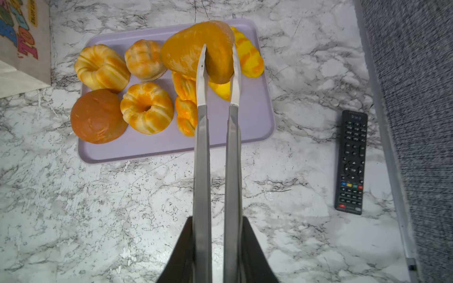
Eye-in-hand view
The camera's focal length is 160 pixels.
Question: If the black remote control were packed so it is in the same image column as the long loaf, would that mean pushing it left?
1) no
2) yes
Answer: 2

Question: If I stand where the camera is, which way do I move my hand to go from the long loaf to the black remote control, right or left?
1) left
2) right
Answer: 2

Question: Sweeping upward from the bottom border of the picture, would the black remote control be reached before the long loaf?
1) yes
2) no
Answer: 1

